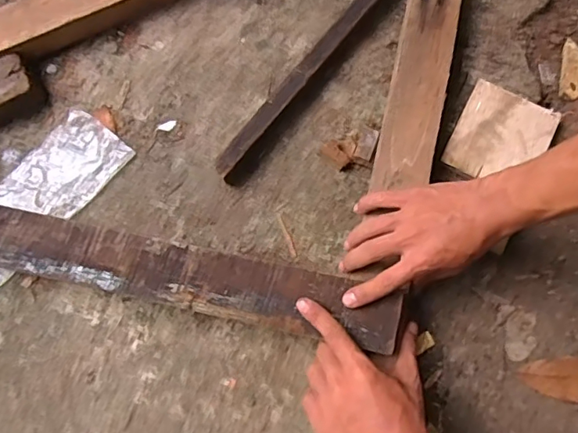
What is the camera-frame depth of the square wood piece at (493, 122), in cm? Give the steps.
Edges: (512, 92), (473, 178)
True size across the line of sight ≈ 10.8 cm
Size in pixels = √((512 - 473)² + (178 - 92)²) = 94 px
Focal length ≈ 530 px
Distance = focal length · true size / size in pixels = 530 · 10.8 / 94 = 60.9 cm
